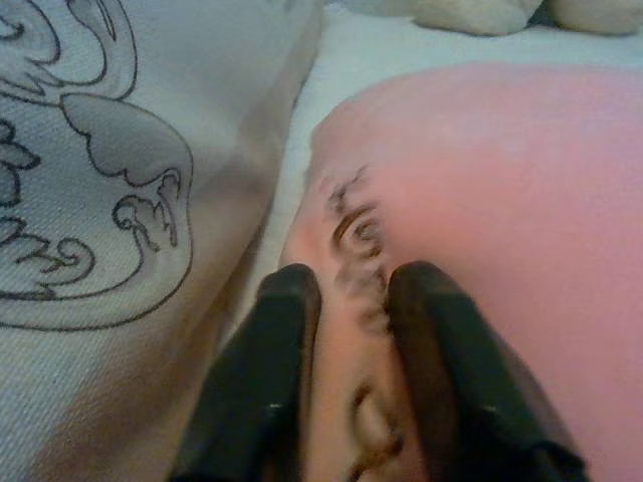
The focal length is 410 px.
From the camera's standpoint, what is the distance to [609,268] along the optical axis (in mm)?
95

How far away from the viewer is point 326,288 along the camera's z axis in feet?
0.344

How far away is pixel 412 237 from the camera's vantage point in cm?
11.2

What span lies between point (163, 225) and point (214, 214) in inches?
1.84

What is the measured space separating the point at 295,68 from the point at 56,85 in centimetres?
39.9

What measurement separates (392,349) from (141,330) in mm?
89

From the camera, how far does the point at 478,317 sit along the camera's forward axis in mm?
73

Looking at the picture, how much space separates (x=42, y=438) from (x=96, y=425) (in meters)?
0.019

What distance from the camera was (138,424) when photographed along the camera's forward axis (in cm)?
13.5

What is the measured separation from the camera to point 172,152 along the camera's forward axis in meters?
0.175

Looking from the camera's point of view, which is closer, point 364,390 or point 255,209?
point 364,390

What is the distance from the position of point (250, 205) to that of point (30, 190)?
0.528 feet

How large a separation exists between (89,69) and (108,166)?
33 mm

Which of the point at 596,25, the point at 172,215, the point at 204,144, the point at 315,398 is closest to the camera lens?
the point at 315,398

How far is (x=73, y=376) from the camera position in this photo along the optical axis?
107 mm

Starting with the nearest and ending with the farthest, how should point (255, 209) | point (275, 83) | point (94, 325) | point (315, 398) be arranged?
point (315, 398) → point (94, 325) → point (255, 209) → point (275, 83)

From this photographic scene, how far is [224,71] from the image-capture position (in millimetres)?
250

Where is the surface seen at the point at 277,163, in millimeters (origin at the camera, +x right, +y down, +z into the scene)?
(-41, -69, 356)

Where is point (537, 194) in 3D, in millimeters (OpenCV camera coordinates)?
(57, -13, 111)

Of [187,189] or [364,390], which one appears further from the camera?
[187,189]

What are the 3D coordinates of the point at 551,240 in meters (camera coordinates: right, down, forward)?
(0.056, -0.001, 0.101)

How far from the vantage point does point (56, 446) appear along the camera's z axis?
100mm

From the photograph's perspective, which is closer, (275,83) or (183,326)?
(183,326)
